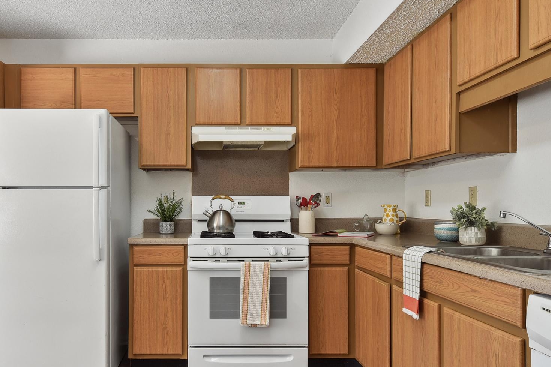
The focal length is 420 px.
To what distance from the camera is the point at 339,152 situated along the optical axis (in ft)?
10.8

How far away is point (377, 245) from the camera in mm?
2515

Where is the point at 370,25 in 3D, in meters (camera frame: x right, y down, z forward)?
(0.56, -0.97, 2.76)

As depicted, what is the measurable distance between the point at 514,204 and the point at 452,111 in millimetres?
568

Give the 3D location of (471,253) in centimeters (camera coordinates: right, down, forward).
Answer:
(96, 36, 226)

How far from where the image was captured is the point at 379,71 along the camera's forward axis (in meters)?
3.34

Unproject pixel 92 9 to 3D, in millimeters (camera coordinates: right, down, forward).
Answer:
(-1281, -1211, 2798)

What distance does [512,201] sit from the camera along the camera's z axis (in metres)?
2.38

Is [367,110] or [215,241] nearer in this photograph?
[215,241]

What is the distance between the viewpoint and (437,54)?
2.50 m

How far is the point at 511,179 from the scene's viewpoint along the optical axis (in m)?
2.40

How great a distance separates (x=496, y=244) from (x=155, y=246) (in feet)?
6.52

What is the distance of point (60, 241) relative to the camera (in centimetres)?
238

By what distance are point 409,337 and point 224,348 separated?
113 centimetres

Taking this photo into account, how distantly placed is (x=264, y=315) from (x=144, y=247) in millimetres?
902

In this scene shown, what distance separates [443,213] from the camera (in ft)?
9.95

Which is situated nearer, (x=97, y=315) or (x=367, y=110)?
(x=97, y=315)

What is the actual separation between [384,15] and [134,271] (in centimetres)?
217

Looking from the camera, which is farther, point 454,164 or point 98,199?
point 454,164

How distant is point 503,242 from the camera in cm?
240

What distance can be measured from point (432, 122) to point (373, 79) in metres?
0.90
